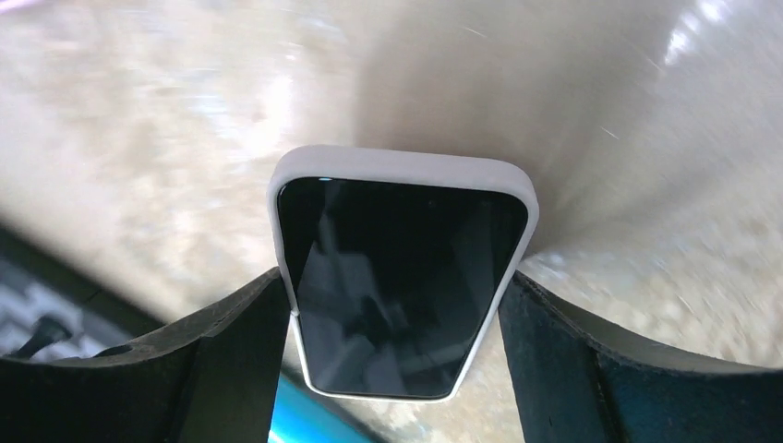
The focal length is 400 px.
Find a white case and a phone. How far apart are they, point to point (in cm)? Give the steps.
White case: at (335, 161), depth ≈ 10.1 cm
Phone: at (403, 226), depth ≈ 11.1 cm
Gap across the image ≈ 2.4 cm
Depth gap = 11.1 - 10.1 = 1.0 cm
Straight-line distance = sqrt(gap across the image^2 + depth gap^2) = sqrt(2.4^2 + 1.0^2) = 2.6 cm
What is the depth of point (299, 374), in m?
0.257
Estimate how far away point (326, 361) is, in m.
0.174
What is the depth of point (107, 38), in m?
0.146
